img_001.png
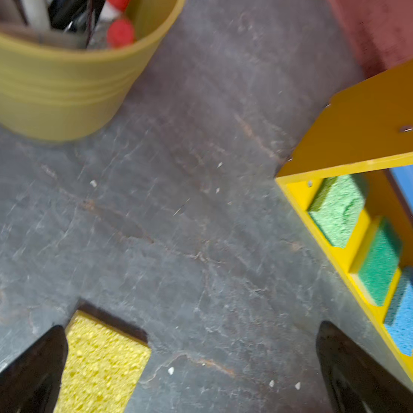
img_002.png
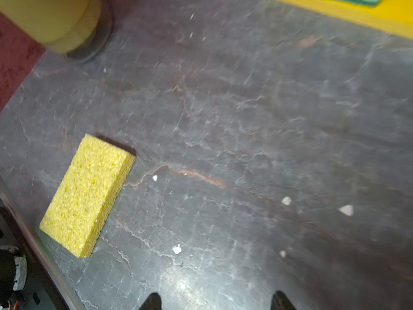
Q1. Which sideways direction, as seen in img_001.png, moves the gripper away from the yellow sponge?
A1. Right

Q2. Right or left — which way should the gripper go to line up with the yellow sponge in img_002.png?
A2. Left

